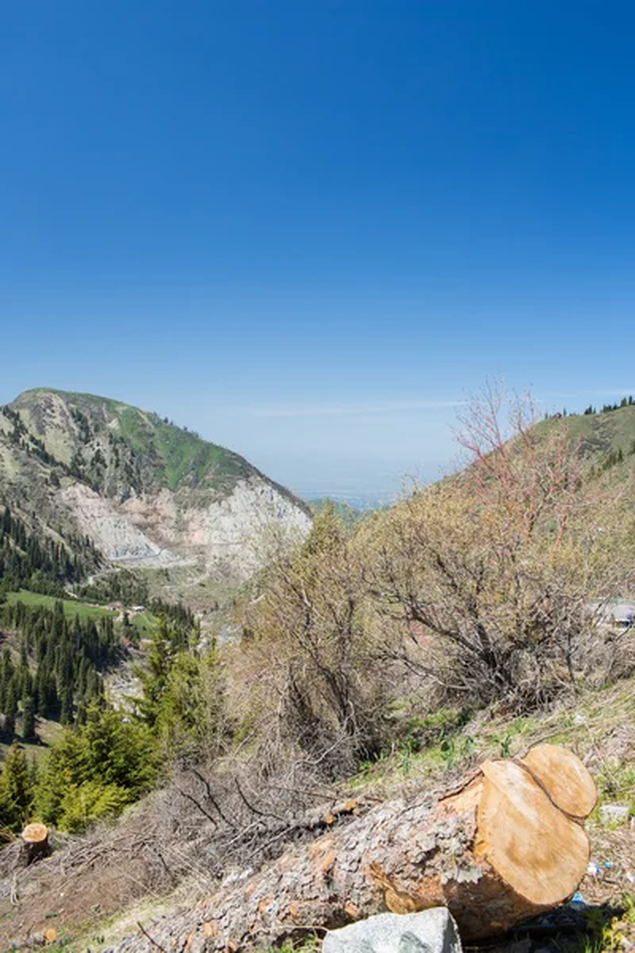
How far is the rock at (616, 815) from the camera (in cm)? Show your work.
Opposite edges: (599, 813), (630, 813)
True size ≈ 29.9 cm
Size in the image = 630 − 599 = 31 px
Focal length ≈ 530 px
Distance from the camera = focal length × true size / size in the image = 530 × 29.9 / 31 = 511.2 cm
